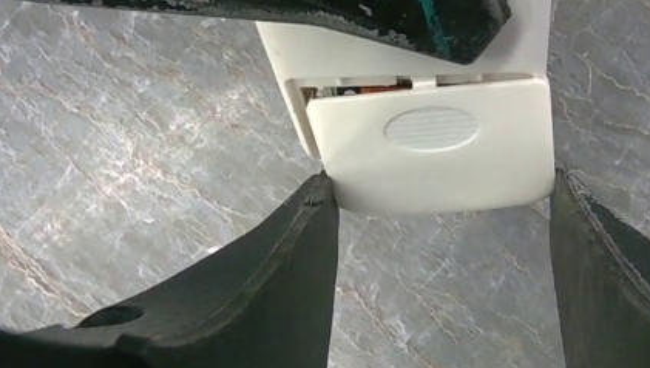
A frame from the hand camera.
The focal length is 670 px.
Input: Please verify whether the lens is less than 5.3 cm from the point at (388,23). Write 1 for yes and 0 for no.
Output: 0
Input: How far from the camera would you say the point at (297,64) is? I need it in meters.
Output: That's 0.13 m.
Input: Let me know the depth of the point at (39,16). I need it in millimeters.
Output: Its depth is about 295 mm.
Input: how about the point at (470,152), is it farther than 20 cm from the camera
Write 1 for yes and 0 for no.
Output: 0
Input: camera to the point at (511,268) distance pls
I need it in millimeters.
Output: Its depth is about 268 mm.
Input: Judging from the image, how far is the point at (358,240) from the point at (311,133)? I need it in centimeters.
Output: That's roughly 13 cm.
